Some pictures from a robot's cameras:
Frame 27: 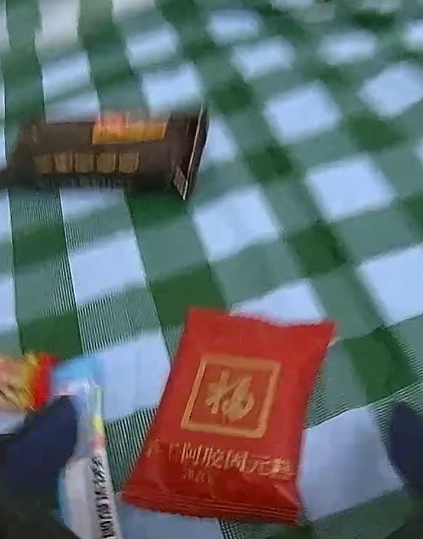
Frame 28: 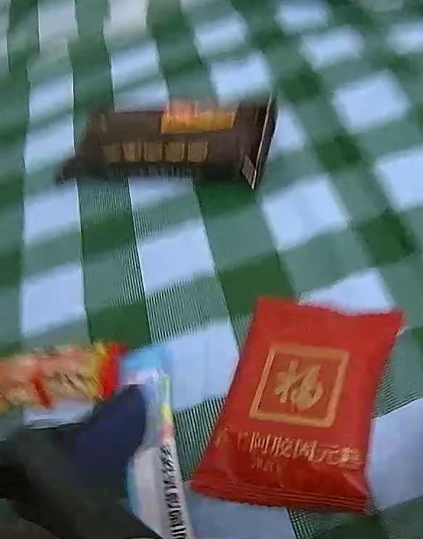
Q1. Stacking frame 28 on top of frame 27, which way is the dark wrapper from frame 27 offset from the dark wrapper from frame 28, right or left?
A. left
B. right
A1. A

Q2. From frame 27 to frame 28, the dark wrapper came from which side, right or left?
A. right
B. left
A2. B

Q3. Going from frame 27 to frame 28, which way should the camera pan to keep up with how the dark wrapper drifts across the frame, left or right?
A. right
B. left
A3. A

